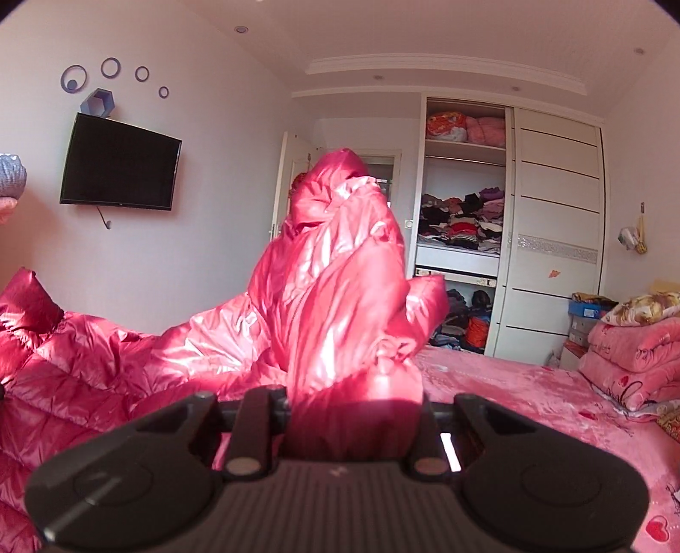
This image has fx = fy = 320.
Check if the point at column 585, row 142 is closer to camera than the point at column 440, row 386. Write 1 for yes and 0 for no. 0
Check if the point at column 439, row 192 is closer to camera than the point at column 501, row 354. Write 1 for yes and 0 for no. 0
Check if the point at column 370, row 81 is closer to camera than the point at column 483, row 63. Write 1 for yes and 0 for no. 0
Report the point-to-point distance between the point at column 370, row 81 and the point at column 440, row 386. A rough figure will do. 8 ft.
